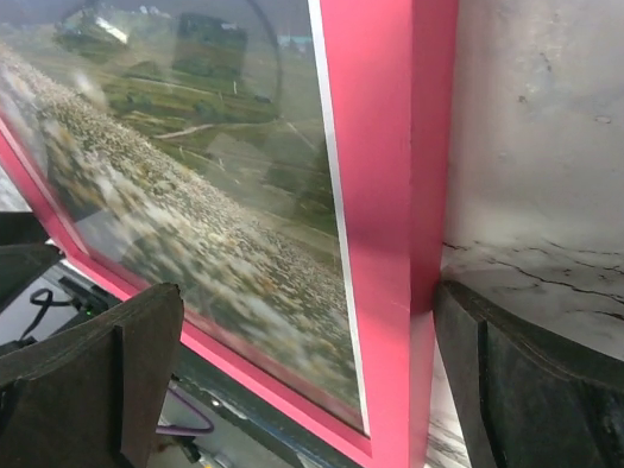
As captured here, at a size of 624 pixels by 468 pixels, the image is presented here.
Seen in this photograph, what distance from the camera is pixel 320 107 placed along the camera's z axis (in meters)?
0.12

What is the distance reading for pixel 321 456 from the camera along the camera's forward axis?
1.243 feet

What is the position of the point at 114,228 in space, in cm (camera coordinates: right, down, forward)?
(-12.3, -0.3, 29.4)

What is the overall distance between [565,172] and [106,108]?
7.11 inches

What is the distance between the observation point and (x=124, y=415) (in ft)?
0.34

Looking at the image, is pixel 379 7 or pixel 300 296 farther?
pixel 300 296

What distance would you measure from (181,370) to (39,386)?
0.45m

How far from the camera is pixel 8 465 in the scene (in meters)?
0.07

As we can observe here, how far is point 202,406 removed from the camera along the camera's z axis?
55.2 cm

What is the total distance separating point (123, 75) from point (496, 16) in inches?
5.49

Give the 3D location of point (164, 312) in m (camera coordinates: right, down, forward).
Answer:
(-0.041, 0.022, 0.130)

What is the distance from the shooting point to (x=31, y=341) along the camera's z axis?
54.1 centimetres

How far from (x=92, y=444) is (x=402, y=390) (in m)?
0.11

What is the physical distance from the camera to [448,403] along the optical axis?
7.67 inches

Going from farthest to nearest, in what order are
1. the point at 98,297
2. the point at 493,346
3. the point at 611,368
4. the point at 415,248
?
1. the point at 98,297
2. the point at 415,248
3. the point at 493,346
4. the point at 611,368

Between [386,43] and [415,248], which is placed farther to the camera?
[415,248]

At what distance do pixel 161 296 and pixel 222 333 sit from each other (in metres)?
0.16

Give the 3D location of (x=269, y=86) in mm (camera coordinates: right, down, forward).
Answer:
(-12, -42, 132)

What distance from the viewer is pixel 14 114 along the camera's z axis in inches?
10.96

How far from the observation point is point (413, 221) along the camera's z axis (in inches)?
4.54

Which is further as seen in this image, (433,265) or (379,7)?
(433,265)

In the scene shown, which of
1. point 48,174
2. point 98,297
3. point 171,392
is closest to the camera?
point 48,174

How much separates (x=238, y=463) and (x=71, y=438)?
25.71 inches
